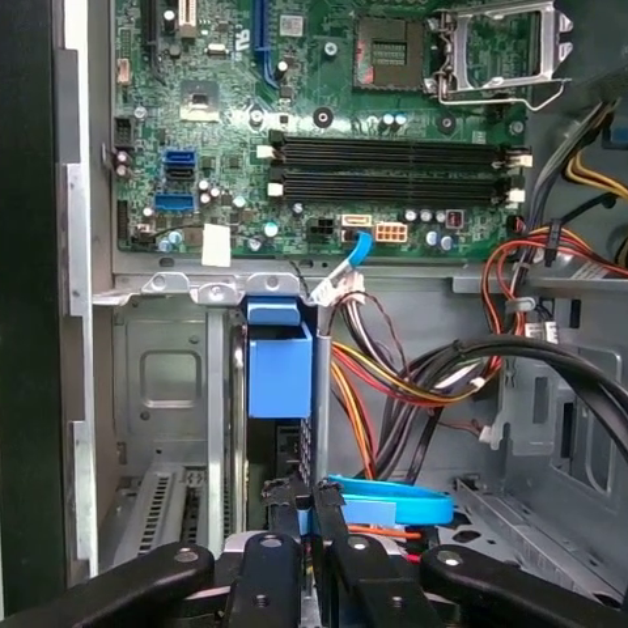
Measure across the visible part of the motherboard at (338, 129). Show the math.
True size ≈ 24.1 cm
Endpoints: (114, 129), (523, 129)
Size in pixels = 523 − 114 = 409 px
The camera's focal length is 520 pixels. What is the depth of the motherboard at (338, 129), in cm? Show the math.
Depth = focal length × true size ÷ size in pixels = 520 × 24.1 ÷ 409 = 30.6 cm
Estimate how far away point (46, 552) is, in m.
0.152
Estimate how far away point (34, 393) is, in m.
0.148
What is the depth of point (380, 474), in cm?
26.6
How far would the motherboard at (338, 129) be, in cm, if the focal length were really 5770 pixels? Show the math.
Depth = focal length × true size ÷ size in pixels = 5770 × 24.1 ÷ 409 = 340.0 cm
